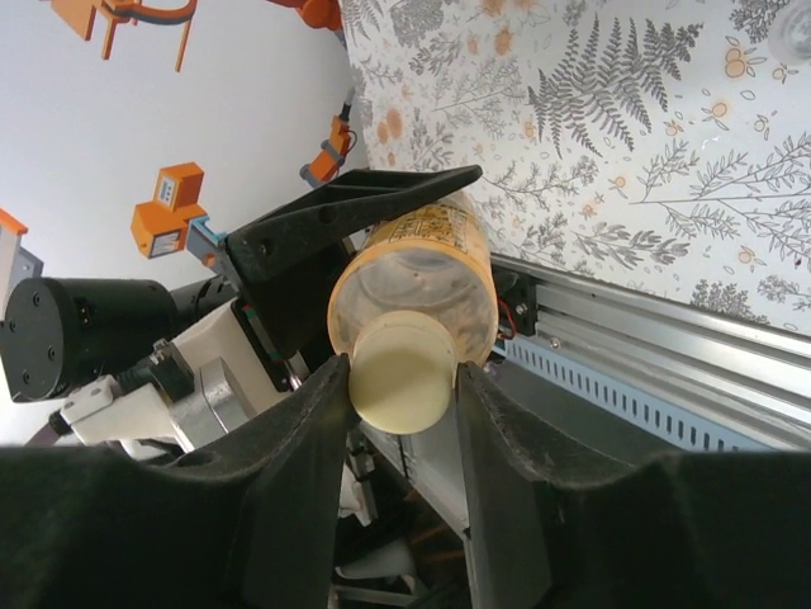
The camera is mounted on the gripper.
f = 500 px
(1) Fingertips to the pale cap, what's the distance? Tell me briefly.
Solution: Looks like 0.3 inches.
